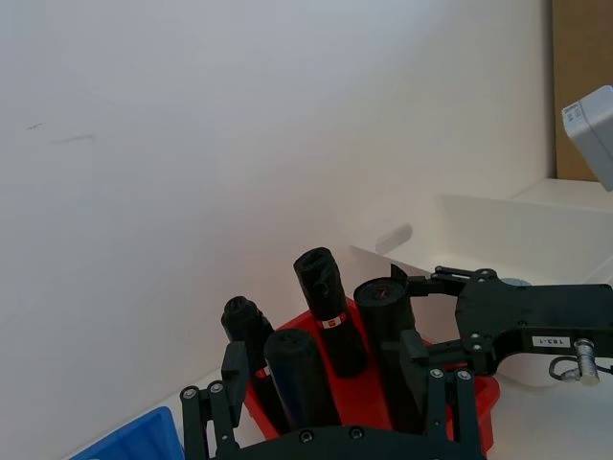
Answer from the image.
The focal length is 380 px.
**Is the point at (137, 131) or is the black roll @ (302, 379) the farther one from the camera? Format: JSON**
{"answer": "point at (137, 131)"}

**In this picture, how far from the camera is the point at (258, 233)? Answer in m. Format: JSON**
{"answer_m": 0.533}

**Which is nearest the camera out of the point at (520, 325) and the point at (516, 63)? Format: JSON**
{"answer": "point at (520, 325)"}

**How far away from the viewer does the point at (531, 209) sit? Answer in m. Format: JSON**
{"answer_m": 0.484}

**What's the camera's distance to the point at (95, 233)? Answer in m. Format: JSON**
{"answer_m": 0.432}

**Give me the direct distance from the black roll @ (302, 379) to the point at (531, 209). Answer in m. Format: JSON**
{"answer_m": 0.383}

